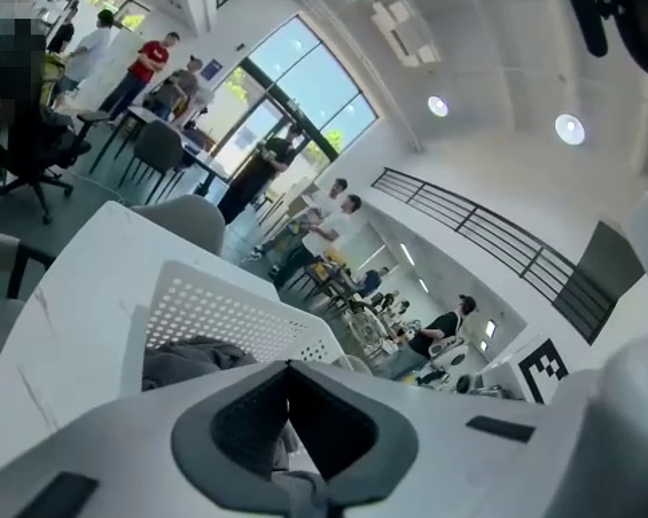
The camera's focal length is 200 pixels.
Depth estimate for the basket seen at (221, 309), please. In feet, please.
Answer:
Roughly 0.9 ft.
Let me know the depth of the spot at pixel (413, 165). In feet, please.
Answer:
Roughly 17.5 ft.
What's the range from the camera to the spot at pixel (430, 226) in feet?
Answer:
Roughly 14.2 ft.
